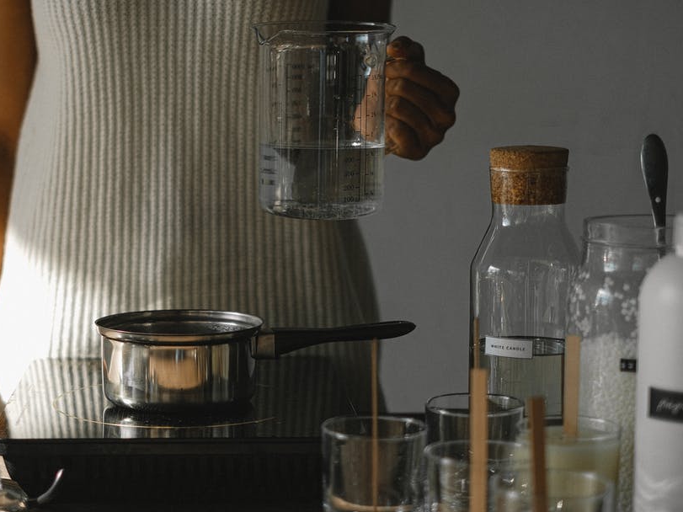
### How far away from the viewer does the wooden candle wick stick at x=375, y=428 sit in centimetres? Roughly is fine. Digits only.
115

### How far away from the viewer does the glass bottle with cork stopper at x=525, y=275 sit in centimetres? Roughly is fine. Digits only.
137

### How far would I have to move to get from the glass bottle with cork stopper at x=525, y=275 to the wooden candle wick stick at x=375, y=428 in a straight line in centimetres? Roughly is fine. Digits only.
29

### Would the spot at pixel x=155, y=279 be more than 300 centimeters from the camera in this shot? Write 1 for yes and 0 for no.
0

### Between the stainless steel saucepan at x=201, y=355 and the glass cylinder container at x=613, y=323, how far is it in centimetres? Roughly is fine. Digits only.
33

